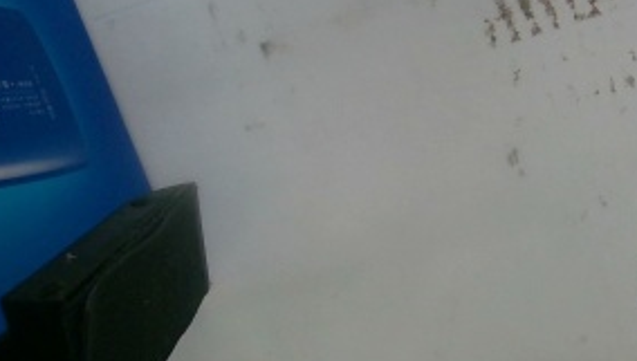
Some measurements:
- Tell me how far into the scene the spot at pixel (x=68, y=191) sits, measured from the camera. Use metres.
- Roughly 0.210 metres.
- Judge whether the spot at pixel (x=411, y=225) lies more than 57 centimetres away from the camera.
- no
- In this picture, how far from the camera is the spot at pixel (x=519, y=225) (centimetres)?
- It's about 26.7 centimetres away.
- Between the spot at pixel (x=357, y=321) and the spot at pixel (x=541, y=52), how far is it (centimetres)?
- It's about 18.3 centimetres.
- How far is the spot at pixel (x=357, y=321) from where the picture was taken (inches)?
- 11.3 inches.
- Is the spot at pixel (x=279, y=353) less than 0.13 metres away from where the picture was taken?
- no
